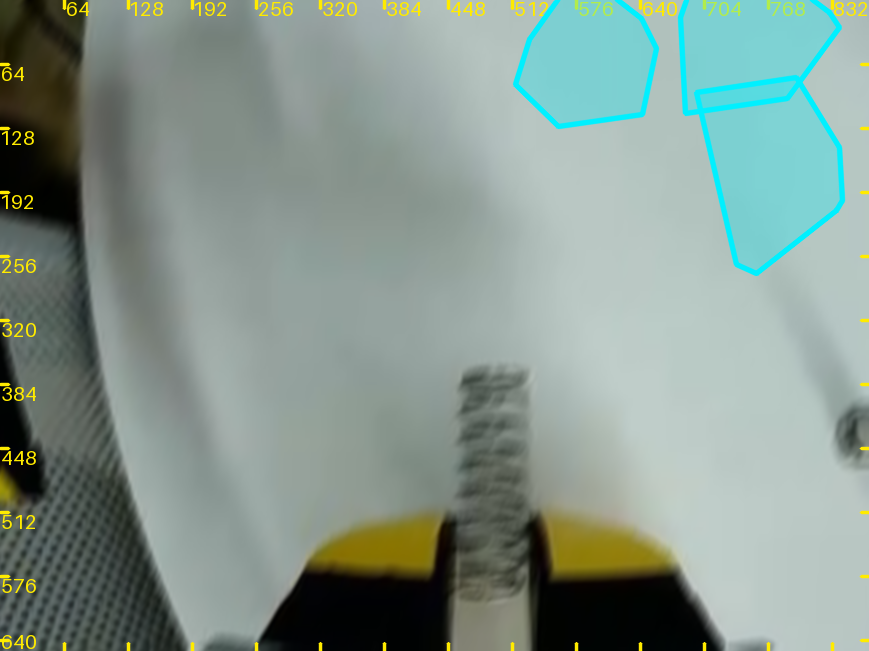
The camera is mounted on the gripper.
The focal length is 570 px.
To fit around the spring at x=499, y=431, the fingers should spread 1.6 cm.
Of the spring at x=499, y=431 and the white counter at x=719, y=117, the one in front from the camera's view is the spring.
